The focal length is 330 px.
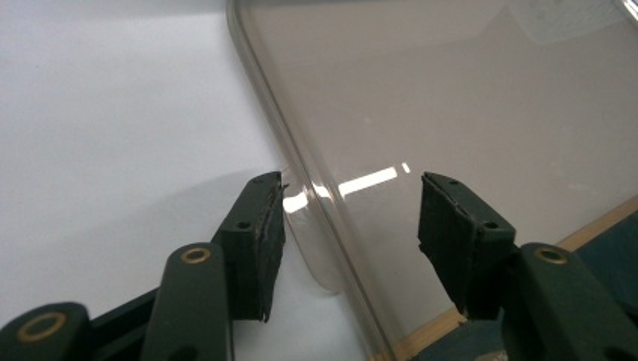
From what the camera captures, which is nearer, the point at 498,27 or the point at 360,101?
the point at 360,101

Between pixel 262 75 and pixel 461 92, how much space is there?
102 millimetres

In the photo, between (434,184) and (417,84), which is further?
(417,84)

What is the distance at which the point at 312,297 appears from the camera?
0.111m

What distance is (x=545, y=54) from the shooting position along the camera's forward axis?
7.95 inches

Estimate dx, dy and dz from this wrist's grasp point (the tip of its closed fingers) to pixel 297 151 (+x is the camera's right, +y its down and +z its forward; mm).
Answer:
(-18, -19, 14)

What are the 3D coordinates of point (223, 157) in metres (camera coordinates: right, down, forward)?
(-0.034, -0.008, 0.117)

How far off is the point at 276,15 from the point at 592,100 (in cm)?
19.5

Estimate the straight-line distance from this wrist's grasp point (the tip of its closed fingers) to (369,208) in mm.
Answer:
18

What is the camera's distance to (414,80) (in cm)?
16.1

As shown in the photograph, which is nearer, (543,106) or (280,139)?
(280,139)

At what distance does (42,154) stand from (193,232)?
0.052 meters

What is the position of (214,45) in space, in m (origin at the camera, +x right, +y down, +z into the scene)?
(-0.043, -0.055, 0.134)

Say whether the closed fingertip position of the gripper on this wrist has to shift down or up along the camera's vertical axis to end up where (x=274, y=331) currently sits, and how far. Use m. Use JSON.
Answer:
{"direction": "down", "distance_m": 0.041}

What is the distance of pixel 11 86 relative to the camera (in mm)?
105

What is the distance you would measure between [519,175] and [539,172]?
0.014 metres

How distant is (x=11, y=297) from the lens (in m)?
0.085

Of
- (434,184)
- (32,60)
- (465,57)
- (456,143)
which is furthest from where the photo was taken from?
(465,57)

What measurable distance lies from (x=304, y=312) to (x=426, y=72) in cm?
12.8

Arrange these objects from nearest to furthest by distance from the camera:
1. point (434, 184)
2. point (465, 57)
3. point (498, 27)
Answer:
point (434, 184) → point (465, 57) → point (498, 27)

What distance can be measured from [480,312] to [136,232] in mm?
97

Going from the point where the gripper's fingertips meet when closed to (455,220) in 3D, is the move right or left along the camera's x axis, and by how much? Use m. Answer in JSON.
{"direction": "right", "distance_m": 0.021}

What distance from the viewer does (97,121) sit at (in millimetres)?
109

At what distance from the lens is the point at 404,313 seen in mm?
103

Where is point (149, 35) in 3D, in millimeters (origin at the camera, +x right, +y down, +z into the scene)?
(-67, -57, 127)

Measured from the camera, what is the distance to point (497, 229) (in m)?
0.065

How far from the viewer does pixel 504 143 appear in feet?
0.536
